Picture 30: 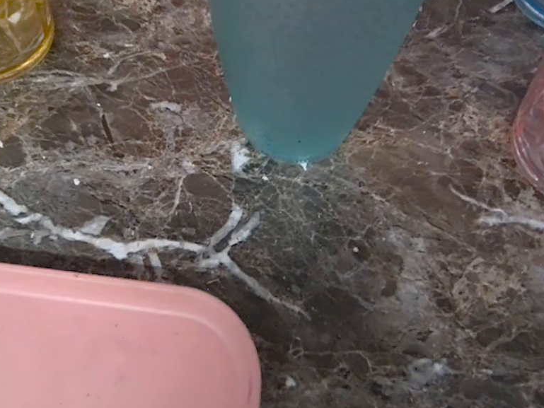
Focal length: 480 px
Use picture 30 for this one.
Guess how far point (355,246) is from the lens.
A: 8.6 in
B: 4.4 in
A
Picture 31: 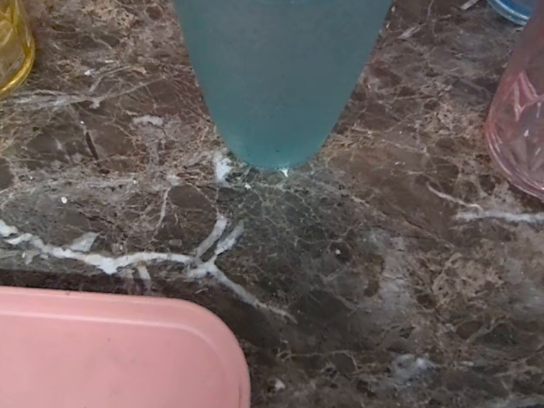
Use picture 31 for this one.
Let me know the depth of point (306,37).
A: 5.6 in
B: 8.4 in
A
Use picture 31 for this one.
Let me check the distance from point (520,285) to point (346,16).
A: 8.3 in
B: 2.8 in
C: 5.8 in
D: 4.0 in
C
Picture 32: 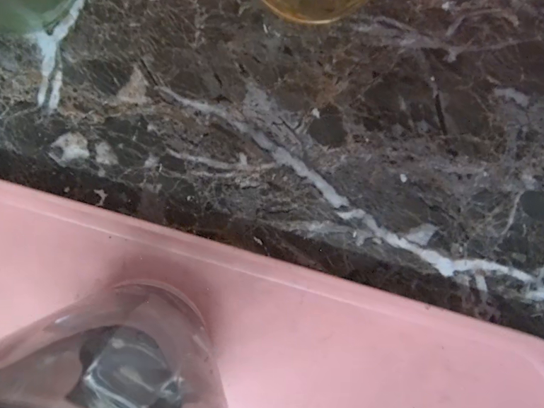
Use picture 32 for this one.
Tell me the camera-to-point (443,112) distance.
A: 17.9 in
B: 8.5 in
B
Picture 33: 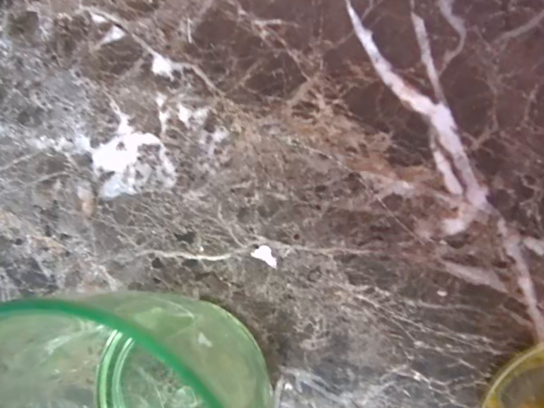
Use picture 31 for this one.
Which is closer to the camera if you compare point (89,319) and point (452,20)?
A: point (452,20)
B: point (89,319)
B
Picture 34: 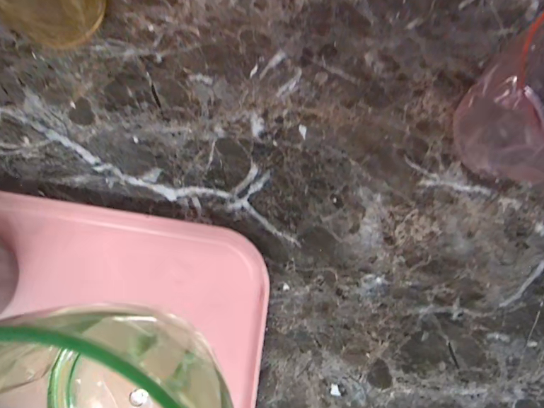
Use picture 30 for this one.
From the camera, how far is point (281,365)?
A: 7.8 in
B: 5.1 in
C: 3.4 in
A
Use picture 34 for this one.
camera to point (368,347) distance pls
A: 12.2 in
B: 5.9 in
A
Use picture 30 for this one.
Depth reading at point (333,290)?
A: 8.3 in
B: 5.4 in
A
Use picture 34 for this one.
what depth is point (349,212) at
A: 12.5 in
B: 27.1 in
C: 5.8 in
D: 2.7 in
A
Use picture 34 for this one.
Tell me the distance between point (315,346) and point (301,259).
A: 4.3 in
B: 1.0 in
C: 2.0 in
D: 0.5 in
C
